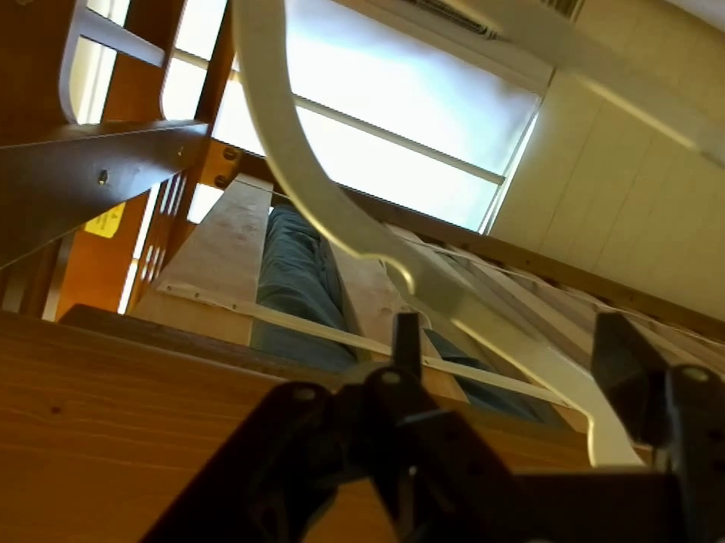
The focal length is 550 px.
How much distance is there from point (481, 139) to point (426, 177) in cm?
17.0

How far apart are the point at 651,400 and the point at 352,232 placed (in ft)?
0.272

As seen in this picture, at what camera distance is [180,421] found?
0.202 meters

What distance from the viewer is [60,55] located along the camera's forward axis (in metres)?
0.461

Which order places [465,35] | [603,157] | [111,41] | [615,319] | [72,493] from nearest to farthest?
1. [615,319]
2. [72,493]
3. [111,41]
4. [465,35]
5. [603,157]

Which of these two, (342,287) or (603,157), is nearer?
(342,287)

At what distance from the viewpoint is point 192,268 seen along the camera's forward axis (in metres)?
0.458

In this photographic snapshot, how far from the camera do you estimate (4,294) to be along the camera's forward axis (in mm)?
413

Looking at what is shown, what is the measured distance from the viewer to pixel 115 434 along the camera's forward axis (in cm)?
20.0

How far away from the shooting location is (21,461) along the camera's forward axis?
0.197m

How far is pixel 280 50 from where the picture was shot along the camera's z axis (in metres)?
0.117

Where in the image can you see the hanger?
[263, 75]

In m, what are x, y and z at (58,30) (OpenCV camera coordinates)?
(-0.235, -0.188, 0.456)

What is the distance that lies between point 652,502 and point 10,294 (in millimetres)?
452

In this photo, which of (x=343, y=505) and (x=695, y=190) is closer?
(x=343, y=505)

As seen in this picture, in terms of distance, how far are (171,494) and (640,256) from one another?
1571 mm

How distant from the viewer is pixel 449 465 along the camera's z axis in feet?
0.285

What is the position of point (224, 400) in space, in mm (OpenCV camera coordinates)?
(-49, 46, 204)
